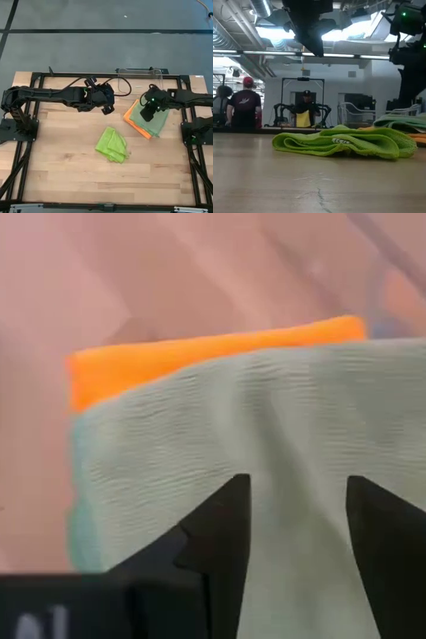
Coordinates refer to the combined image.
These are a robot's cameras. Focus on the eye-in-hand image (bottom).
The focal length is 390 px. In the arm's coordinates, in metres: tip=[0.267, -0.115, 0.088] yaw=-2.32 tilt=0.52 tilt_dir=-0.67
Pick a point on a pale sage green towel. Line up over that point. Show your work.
Pale sage green towel: pixel (283, 438)
Where the gripper would land: (302, 487)
Error right in the picture ~ -0.008 m
Error up in the picture ~ 0.019 m
Picture right, in the arm's axes = (cos(yaw), sin(yaw)) = (cos(-2.32), sin(-2.32)) = (-0.681, -0.732)
Picture up, in the arm's axes = (-sin(yaw), cos(yaw)) = (0.732, -0.681)
Move = error right * picture right + error up * picture up = -0.008 * (-0.681, -0.732) + 0.019 * (0.732, -0.681) = (0.019, -0.007) m
Target = tip + move = (0.267, -0.115) + (0.019, -0.007) = (0.286, -0.122) m
Length of the move = sqrt(0.019**2 + (-0.007)**2) = 0.02025 m
Lined up before the move (within 0.02 m)? 0.02025 >= 0.02, so no
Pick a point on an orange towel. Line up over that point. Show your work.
Orange towel: pixel (199, 348)
Where the gripper would land: (302, 487)
Error right in the picture ~ -0.048 m
Error up in the picture ~ 0.065 m
Picture right, in the arm's axes = (cos(yaw), sin(yaw)) = (cos(-2.32), sin(-2.32)) = (-0.681, -0.732)
Picture up, in the arm's axes = (-sin(yaw), cos(yaw)) = (0.732, -0.681)
Move = error right * picture right + error up * picture up = -0.048 * (-0.681, -0.732) + 0.065 * (0.732, -0.681) = (0.080, -0.009) m
Target = tip + move = (0.267, -0.115) + (0.080, -0.009) = (0.347, -0.124) m
Length of the move = sqrt(0.080**2 + (-0.009)**2) = 0.081 m
Lined up before the move (within 0.02 m)? 0.081 >= 0.02, so no
